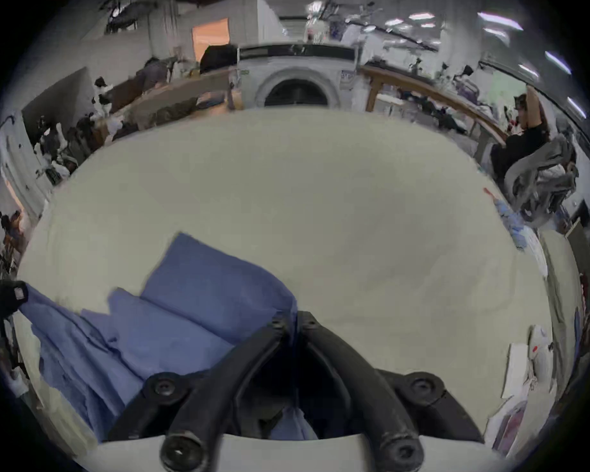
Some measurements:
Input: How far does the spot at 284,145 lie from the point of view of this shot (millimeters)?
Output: roughly 353 millimeters
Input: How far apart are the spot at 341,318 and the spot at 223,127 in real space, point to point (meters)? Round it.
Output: roughly 0.56 meters
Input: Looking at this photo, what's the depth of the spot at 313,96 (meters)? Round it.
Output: roughly 0.79 meters
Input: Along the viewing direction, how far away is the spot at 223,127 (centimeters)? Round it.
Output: roughly 45 centimeters
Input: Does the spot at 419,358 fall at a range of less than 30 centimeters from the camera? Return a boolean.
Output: true
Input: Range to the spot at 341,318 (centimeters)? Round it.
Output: roughly 16 centimeters
